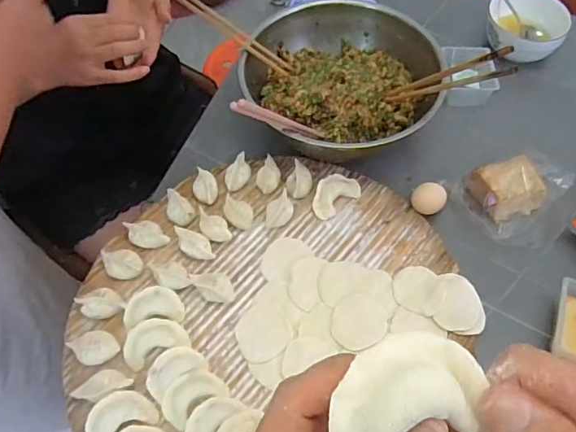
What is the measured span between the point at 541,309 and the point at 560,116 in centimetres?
32.1

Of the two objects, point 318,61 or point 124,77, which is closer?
point 124,77

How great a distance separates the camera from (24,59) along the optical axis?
48.5 cm

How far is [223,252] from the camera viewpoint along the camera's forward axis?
1.917 ft

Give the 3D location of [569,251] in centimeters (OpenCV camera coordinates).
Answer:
(35.2, 4.5, 56.8)

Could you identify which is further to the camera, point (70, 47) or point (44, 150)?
point (44, 150)

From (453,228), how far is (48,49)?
1.614 feet

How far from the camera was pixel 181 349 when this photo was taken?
510 millimetres

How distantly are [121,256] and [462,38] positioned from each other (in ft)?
2.121

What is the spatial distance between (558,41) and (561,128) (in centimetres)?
15.3

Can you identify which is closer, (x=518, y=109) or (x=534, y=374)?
(x=534, y=374)

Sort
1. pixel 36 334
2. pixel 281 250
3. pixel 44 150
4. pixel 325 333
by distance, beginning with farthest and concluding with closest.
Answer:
pixel 44 150 → pixel 36 334 → pixel 281 250 → pixel 325 333

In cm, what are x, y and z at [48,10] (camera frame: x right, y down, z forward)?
(-23.1, -20.0, 50.1)

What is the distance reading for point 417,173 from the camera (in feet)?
2.153

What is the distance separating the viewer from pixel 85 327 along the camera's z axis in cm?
55.0

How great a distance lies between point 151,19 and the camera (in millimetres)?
660

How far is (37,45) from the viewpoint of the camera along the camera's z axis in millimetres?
493

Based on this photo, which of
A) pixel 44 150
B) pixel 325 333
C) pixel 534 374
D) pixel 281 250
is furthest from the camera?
pixel 44 150

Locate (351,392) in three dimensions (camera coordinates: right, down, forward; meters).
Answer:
(0.021, 0.058, 0.158)

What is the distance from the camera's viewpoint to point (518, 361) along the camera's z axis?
16.3cm

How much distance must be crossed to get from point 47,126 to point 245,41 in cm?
37.4

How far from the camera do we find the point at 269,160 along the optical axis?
624 millimetres

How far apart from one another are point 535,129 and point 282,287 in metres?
0.441
